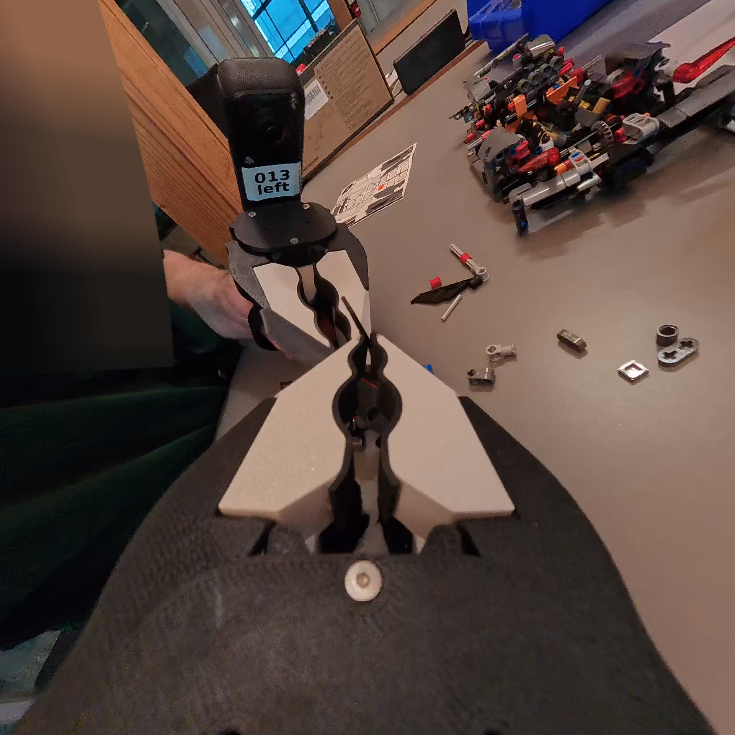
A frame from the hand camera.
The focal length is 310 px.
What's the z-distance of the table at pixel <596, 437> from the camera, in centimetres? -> 13.8 centimeters
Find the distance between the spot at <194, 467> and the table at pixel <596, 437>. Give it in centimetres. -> 15.7 centimeters
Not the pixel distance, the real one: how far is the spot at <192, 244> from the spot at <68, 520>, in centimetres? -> 308.9 centimeters
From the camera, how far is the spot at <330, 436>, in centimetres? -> 8.1 centimeters
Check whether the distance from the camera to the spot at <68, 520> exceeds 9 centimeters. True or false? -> true
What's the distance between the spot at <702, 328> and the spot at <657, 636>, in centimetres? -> 12.5 centimeters
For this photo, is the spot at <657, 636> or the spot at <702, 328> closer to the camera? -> the spot at <657, 636>
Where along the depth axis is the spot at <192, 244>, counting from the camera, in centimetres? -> 273.4 centimeters
